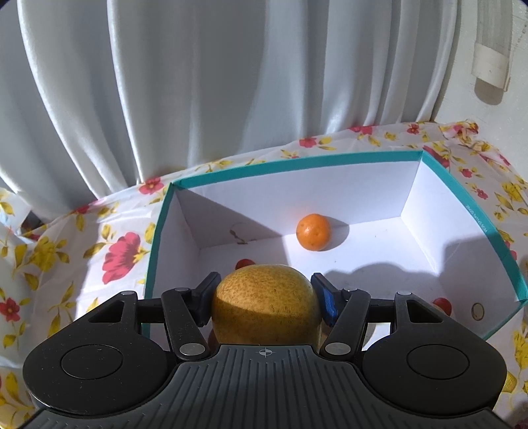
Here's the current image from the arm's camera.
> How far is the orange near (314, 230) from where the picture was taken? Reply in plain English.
The orange near (314, 230) appears at a camera distance of 26.9 centimeters.
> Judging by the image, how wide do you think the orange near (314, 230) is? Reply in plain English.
The real width of the orange near (314, 230) is roughly 4.0 centimeters.
